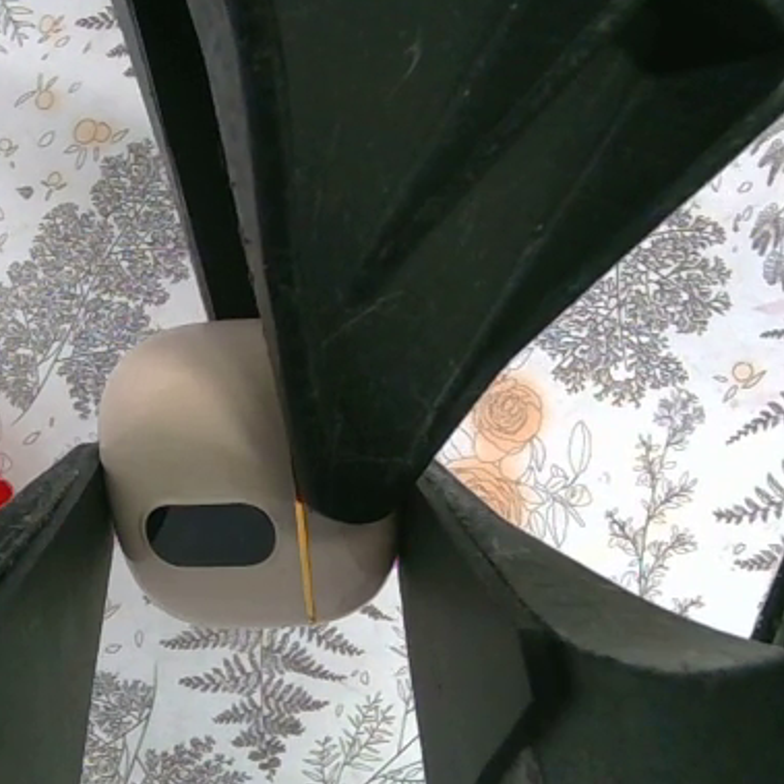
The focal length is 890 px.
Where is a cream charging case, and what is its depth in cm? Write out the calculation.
Pixel: (240, 561)
Edges: (131, 352), (315, 622)
Size in pixels = √((315 − 131)² + (622 − 352)²) = 327 px
Actual size ≈ 5.1 cm
Depth = focal length × actual size / size in pixels = 890 × 5.1 / 327 = 13.9 cm
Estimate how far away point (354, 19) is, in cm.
8.8
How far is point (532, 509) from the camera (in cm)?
35.2
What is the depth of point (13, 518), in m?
0.107
